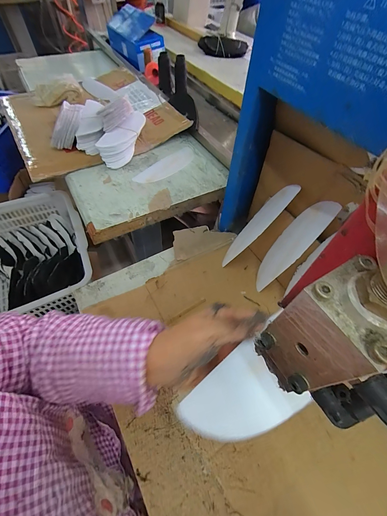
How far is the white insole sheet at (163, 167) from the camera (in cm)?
68.3
